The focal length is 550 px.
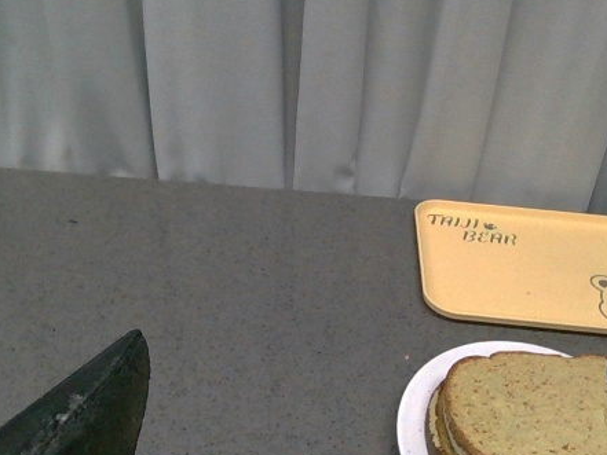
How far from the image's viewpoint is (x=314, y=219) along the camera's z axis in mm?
693

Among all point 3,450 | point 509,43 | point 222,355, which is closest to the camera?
point 3,450

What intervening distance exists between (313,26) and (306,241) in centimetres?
24.4

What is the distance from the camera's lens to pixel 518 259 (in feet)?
2.067

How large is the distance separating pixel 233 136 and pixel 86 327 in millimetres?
322

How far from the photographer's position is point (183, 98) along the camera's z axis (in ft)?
2.301

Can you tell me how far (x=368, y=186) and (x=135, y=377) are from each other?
2.173 feet

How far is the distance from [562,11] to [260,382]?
506mm

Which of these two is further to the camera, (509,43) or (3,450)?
(509,43)

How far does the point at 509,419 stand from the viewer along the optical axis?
34.1 cm

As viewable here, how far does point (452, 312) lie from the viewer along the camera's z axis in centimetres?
52.7

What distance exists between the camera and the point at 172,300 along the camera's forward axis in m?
0.544

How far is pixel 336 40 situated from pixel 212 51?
5.82 inches

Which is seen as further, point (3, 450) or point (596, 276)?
point (596, 276)

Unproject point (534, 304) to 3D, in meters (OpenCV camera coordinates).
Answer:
(0.239, 0.080, 0.556)

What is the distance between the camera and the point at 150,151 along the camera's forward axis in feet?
2.498

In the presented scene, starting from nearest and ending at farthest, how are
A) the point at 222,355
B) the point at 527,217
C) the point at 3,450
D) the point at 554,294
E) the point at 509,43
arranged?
the point at 3,450, the point at 222,355, the point at 554,294, the point at 509,43, the point at 527,217

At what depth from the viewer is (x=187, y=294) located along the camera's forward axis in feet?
1.810

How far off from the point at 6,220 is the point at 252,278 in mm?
315

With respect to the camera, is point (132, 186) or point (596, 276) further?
point (132, 186)

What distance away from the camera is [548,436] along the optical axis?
32.7cm

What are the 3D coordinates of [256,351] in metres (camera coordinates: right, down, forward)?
(-0.041, 0.110, 0.486)

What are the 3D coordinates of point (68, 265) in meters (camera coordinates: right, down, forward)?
(-0.248, 0.041, 0.587)
